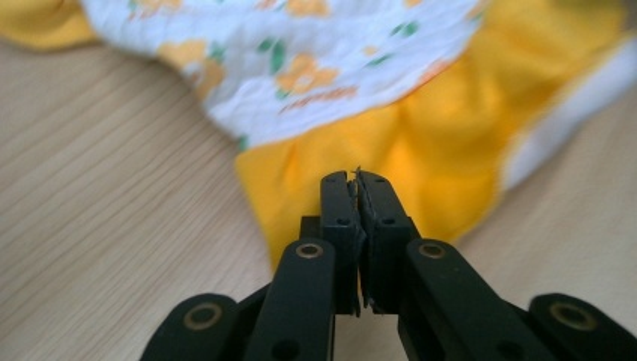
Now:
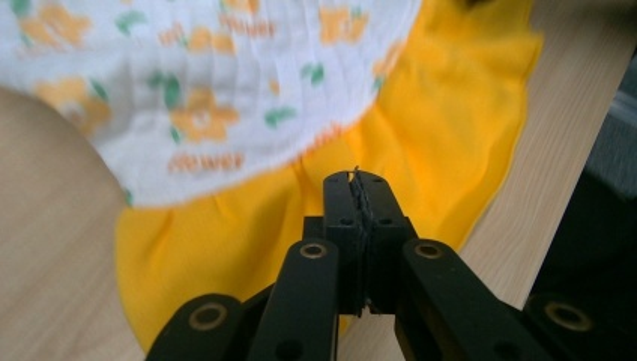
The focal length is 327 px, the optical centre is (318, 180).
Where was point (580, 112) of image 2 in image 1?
out of view
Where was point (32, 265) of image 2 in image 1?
[158, 260]
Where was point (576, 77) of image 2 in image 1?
out of view
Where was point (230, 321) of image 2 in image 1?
on the gripper
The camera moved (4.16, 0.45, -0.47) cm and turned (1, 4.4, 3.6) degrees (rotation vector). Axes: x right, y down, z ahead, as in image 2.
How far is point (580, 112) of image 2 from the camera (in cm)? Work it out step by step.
Same point in image 1: out of view, so can't triangulate
Depth by eye ≈ 17.4 cm
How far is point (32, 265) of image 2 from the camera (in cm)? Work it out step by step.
Same point in image 1: (158, 260)
Lens distortion: small
With the camera's turn undone = (158, 260) rotated by (-1, -4.4, -3.6) degrees = (131, 281)
Parallax in x = 131 - 32 = 99 px
Pixels from centre = 131 - 318 = -187 px
Depth = (focal length · move right - pixels from centre · move ahead) / parallax = (327 · 4.16 - (-187) · (-0.47)) / 99 = (1360.32 - 87.89) / 99 = 1272.43 / 99 = 12.9 cm
